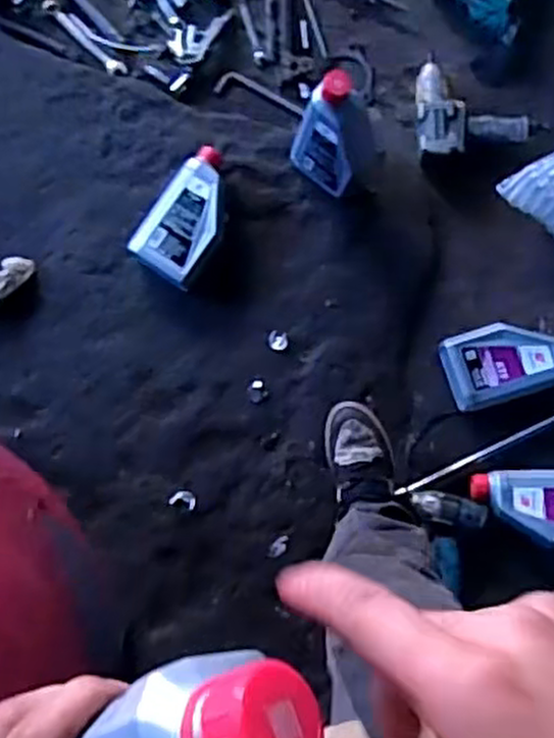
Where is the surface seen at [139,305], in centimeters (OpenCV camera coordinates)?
(-26.7, -12.2, 152.8)

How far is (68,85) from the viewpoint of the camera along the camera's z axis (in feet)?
4.997

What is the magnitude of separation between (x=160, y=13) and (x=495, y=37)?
0.616 m

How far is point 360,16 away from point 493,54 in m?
0.257

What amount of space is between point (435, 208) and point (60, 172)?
0.731 metres

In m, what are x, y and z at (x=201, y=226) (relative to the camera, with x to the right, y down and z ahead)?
(-0.127, -0.238, 1.332)

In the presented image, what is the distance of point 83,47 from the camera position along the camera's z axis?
4.934ft

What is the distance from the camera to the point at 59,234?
1.526m

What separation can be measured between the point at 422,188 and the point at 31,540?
41.37 inches

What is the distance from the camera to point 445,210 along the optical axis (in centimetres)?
148.5

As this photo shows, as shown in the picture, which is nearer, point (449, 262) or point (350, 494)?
point (350, 494)

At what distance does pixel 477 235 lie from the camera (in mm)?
1471

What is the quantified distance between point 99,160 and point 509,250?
795 mm

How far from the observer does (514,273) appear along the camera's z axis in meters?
1.456

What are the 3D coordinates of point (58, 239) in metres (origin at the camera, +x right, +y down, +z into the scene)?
(-0.419, -0.248, 1.520)

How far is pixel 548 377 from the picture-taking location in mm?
1355

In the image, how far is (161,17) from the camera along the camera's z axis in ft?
4.941

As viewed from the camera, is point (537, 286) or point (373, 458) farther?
point (537, 286)

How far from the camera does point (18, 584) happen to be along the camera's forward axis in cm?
66.6

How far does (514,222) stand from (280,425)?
1.840 feet
